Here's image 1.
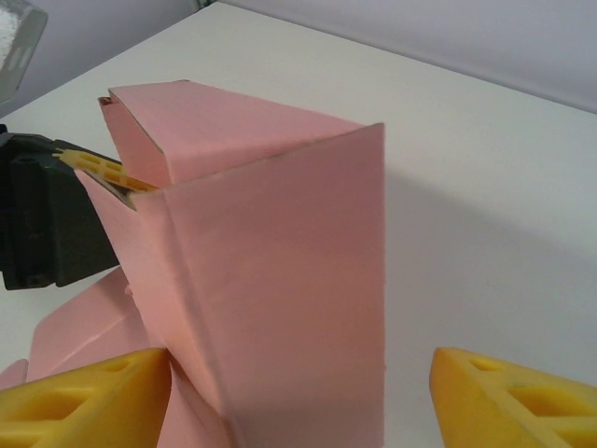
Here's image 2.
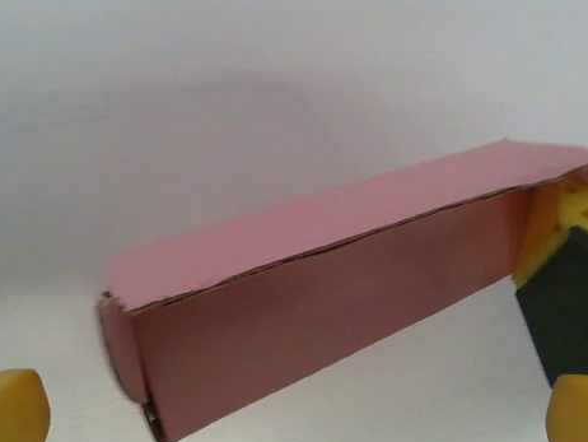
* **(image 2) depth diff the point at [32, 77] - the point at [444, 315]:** -5.9 centimeters
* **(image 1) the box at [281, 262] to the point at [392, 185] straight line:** 30.1 centimeters
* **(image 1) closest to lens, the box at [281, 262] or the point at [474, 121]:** The box at [281, 262]
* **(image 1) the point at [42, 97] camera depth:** 54.3 centimeters
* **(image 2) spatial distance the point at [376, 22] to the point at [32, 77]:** 18.4 centimeters
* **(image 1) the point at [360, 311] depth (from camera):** 9.0 centimeters
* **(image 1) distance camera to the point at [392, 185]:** 35.5 centimeters
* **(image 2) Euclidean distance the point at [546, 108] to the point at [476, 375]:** 18.3 centimeters
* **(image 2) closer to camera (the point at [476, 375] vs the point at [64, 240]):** The point at [64, 240]
